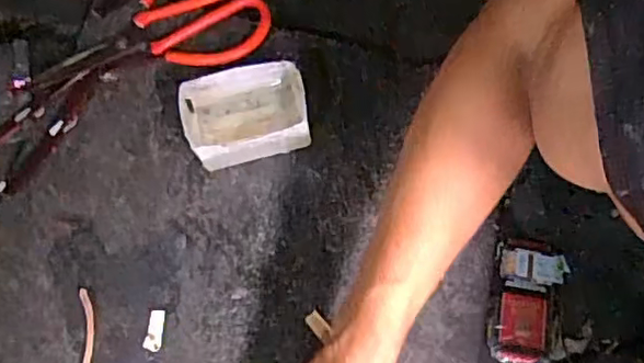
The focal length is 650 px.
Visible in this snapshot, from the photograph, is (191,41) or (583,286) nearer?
(583,286)

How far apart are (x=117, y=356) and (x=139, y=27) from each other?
0.29 metres

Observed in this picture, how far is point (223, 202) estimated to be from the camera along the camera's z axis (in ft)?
1.87

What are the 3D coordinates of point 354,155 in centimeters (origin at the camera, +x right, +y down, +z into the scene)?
(3.0, -2.3, 57.4)

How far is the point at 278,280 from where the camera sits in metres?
0.55

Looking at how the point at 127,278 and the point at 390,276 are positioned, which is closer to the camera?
the point at 390,276

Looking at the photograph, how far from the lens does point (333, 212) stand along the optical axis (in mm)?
563

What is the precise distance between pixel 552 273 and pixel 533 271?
0.02 meters

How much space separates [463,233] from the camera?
0.42 metres

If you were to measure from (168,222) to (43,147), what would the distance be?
12.7 cm

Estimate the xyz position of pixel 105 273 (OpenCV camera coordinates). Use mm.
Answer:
(-174, 76, 555)

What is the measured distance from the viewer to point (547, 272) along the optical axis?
562mm

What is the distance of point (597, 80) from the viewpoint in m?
0.23

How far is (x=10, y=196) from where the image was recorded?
583 mm

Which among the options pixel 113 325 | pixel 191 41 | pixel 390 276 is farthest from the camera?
pixel 191 41

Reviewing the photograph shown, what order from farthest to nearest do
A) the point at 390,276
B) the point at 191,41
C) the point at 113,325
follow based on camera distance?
the point at 191,41
the point at 113,325
the point at 390,276

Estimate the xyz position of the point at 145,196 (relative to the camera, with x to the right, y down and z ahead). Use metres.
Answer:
(-0.147, 0.013, 0.573)

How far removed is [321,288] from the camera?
1.786 feet

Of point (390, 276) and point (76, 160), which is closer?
point (390, 276)

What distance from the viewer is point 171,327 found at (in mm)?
544

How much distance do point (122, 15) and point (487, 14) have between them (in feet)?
1.17

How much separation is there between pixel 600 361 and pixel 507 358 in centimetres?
7.9

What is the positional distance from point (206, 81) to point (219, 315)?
0.19 metres
